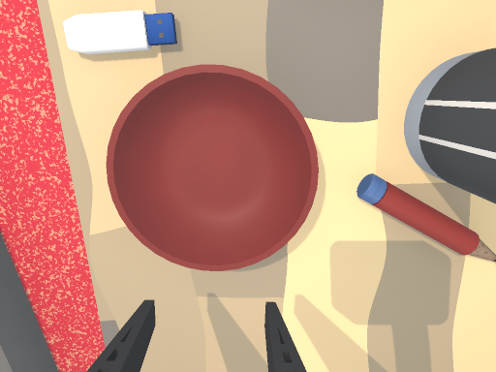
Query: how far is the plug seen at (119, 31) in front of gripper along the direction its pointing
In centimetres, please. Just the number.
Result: 4.5
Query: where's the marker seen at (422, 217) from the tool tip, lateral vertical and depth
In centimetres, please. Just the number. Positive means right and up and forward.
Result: +9.9, +2.4, +3.8
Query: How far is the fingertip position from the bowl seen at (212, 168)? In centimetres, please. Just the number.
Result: 6.8
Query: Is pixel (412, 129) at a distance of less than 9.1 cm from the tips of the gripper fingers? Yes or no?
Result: no
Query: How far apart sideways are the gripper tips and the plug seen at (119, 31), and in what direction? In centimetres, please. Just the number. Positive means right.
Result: -3.9
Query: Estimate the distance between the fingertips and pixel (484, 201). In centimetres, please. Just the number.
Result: 14.9
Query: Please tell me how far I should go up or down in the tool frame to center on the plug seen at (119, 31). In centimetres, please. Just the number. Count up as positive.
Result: +10.6
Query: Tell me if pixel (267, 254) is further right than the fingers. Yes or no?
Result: yes
